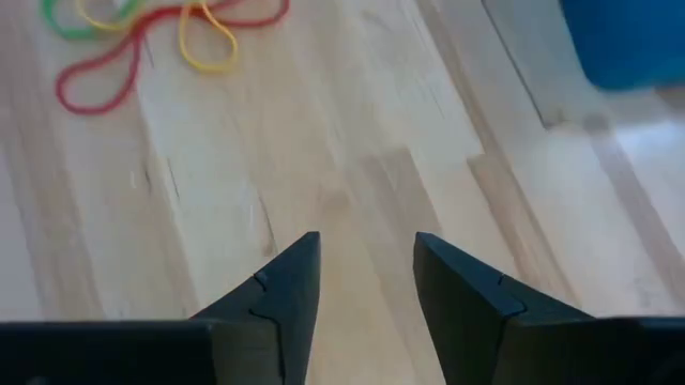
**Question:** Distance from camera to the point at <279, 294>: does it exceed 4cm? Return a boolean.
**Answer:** true

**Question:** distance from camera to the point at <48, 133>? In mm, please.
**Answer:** 184mm

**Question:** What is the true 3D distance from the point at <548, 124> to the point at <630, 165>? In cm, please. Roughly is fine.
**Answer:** 6cm

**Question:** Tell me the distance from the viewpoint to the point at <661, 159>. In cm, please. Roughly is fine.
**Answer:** 22cm

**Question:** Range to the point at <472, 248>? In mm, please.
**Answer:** 195mm

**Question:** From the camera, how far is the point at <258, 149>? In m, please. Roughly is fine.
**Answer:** 0.19m

